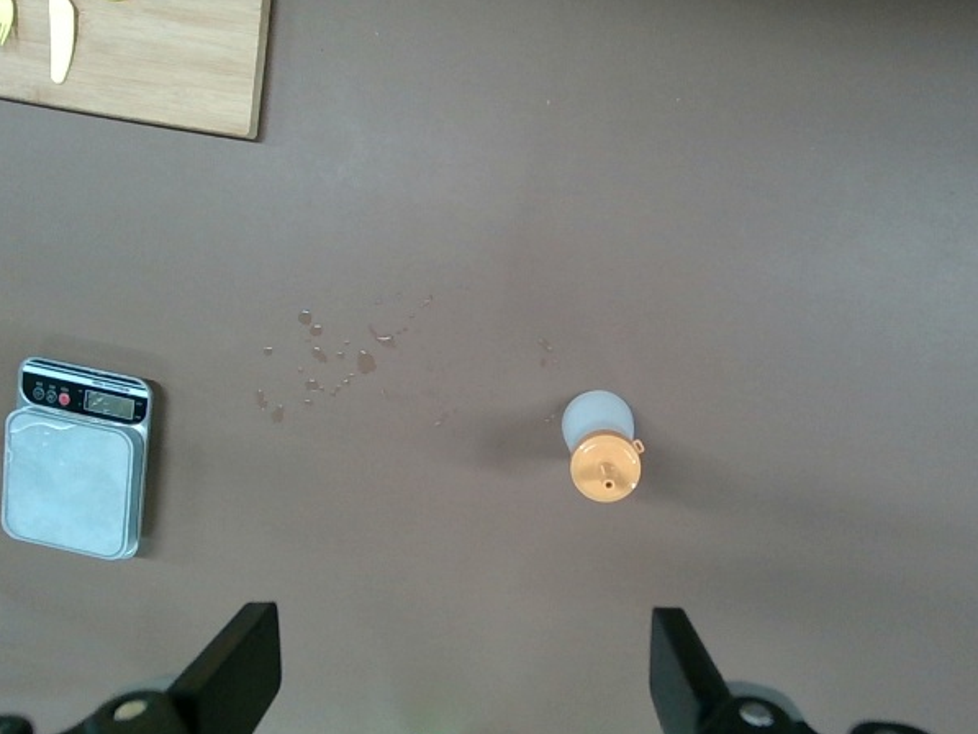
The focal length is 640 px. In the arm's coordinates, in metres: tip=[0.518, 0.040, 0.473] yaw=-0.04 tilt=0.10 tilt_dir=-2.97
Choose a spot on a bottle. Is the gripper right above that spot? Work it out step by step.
Bottle: pixel (603, 446)
Where the gripper would land: (545, 383)
Offset right in the image ~ 0.050 m
Offset up in the image ~ -0.027 m
Image right, in the arm's axes = (cos(yaw), sin(yaw)) = (cos(-0.04), sin(-0.04)) = (0.999, -0.040)
Image up, in the arm's axes = (-sin(yaw), cos(yaw)) = (0.040, 0.999)
Move = offset right * image right + offset up * image up = 0.050 * (0.999, -0.040) + (-0.027) * (0.040, 0.999) = (0.049, -0.029) m
Target = tip + move = (0.518, 0.040) + (0.049, -0.029) = (0.567, 0.011) m
Distance to move = sqrt(0.049**2 + (-0.029)**2) = 0.057 m
Lined up (within 0.02 m)? 0.057 >= 0.02, so no
